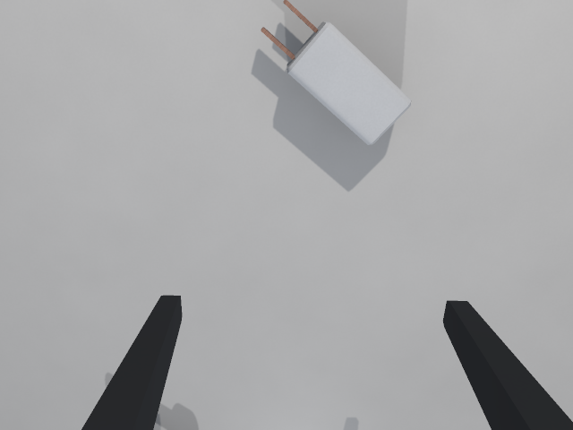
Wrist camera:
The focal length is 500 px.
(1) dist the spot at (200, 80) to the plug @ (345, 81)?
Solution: Estimated: 6.0 centimeters.
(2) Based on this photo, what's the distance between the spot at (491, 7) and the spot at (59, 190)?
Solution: Just about 19.6 centimeters.
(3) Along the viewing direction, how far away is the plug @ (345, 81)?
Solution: Looks like 18.6 centimeters.
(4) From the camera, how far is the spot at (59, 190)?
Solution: It's 22.1 centimeters away.
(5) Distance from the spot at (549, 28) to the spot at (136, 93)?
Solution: About 16.6 centimeters apart.
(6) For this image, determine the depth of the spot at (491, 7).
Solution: Looks like 19.5 centimeters.
